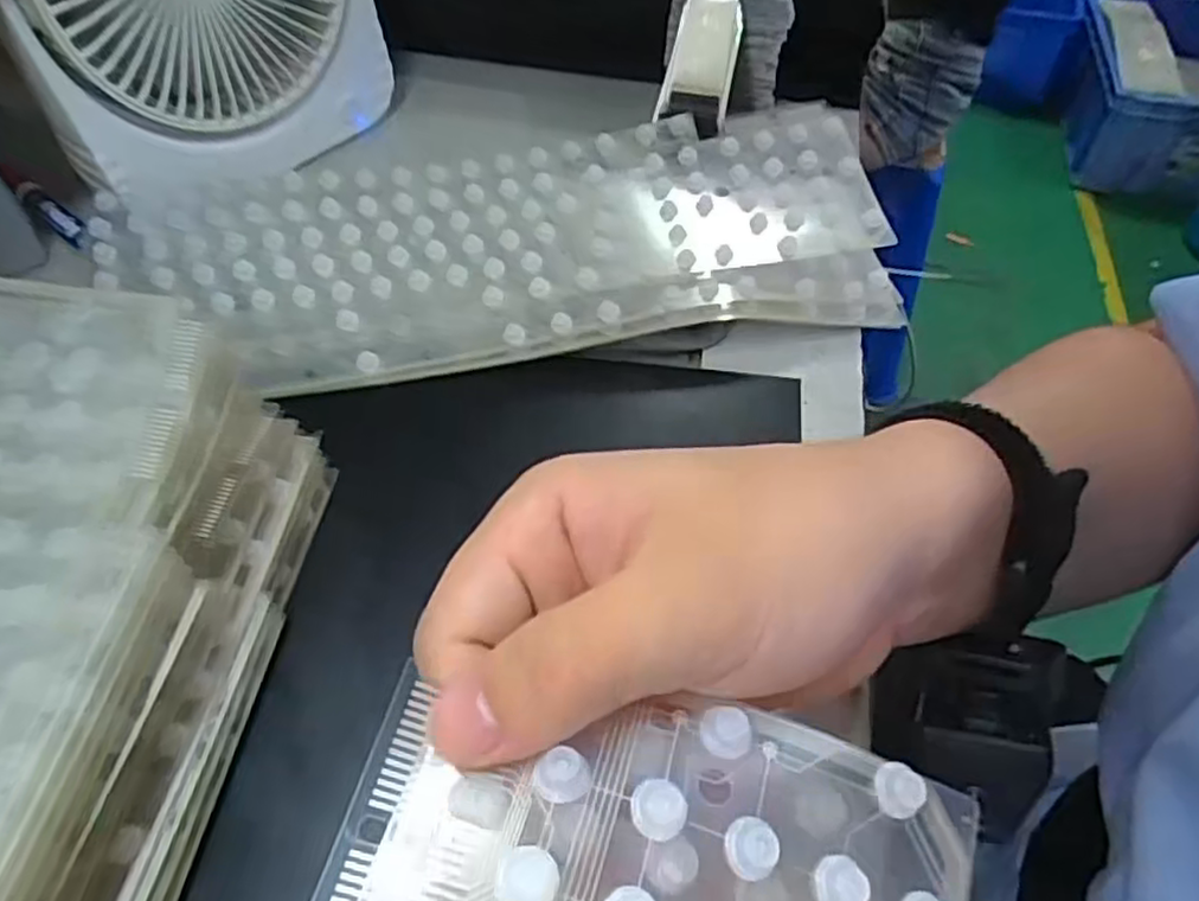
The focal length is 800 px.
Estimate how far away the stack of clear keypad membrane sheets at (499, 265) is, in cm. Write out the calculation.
Opposite edges: (107, 286), (876, 203)
True size ≈ 39.5 cm
Apparent size = √((876 - 107)² + (286 - 203)²) = 773 px
Distance = focal length · true size / apparent size = 800 · 39.5 / 773 = 40.9 cm
